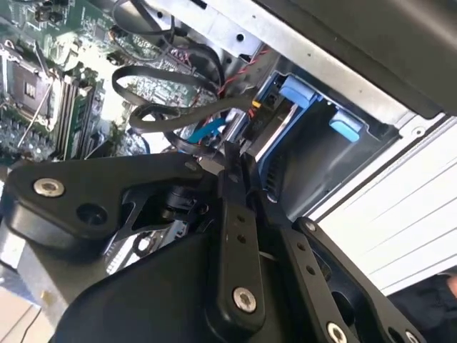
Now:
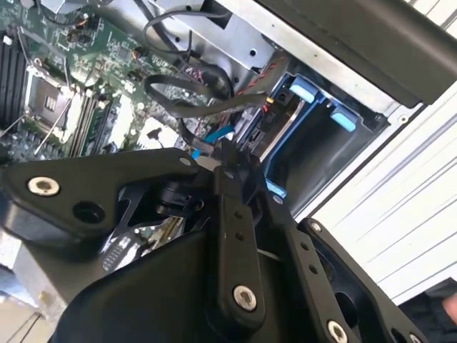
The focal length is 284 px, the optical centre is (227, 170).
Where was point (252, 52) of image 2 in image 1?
[239, 36]
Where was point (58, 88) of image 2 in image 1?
[36, 73]
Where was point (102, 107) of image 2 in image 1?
[84, 95]
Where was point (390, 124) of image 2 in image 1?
[401, 137]
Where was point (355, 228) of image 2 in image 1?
[359, 216]
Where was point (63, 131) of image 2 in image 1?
[47, 119]
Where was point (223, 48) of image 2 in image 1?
[206, 31]
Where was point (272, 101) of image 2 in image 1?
[259, 105]
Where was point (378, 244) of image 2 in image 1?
[383, 232]
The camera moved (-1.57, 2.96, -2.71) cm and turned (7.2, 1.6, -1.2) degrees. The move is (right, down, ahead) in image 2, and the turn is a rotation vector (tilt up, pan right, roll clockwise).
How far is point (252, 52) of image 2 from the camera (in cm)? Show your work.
In image 1: (239, 36)
Lens distortion: small
With the camera's turn undone = (239, 36) rotated by (-7.2, -1.6, 1.2) degrees = (233, 78)
Parallax in y = 78 - 52 = 26 px
Pixels from centre = 78 - 170 = -92 px
Depth = (focal length * move down - pixels from centre * move ahead) / parallax = (284 * 2.96 - (-92) * (-2.71)) / 26 = (840.64 - 249.32) / 26 = 591.32 / 26 = 22.7 cm
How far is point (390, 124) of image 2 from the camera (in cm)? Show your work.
In image 1: (401, 137)
Lens distortion: small
With the camera's turn undone = (401, 137) rotated by (-7.2, -1.6, 1.2) degrees = (390, 177)
Parallax in y = 177 - 124 = 53 px
Pixels from centre = 177 - 170 = 7 px
Depth = (focal length * move down - pixels from centre * move ahead) / parallax = (284 * 2.96 - 7 * (-2.71)) / 53 = (840.64 - (-18.97)) / 53 = 859.61 / 53 = 16.2 cm
